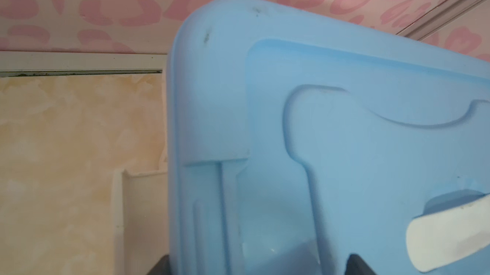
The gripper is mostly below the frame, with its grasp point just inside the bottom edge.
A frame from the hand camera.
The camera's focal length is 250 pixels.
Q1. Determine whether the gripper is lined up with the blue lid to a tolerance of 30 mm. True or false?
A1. False.

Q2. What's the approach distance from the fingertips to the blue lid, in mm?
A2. 48 mm.

